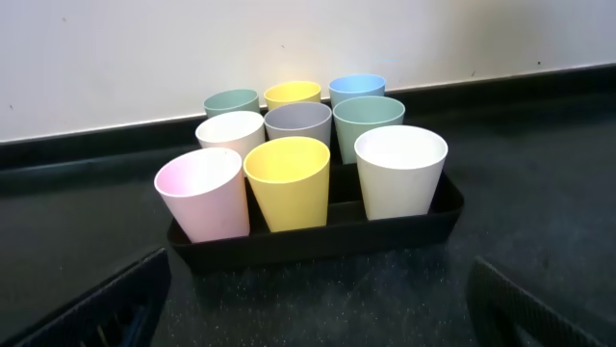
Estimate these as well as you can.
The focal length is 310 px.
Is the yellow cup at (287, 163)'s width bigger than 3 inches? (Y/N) N
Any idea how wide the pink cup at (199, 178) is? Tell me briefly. 2.5 inches or so.
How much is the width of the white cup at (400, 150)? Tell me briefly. Around 2.6 inches across.
